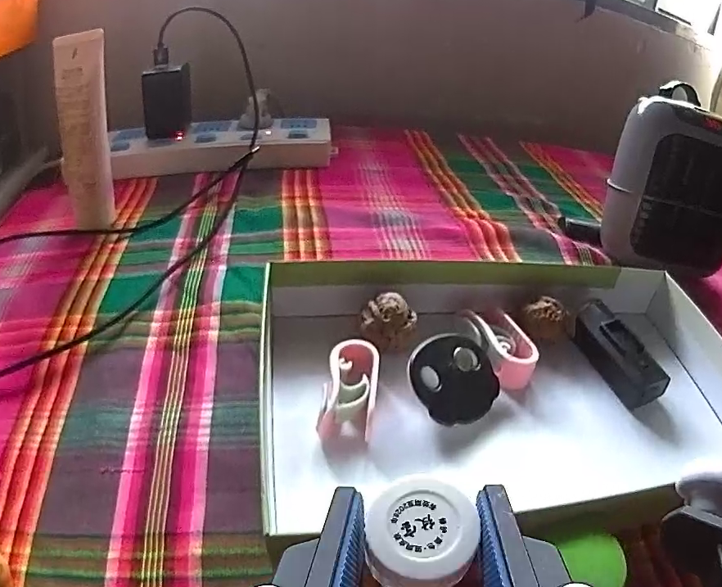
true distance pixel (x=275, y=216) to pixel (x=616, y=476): 10.8 in
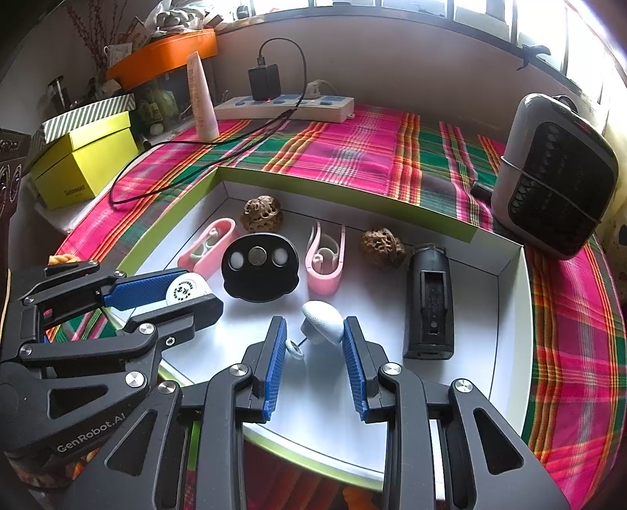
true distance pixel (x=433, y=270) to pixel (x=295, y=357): 3.5 in
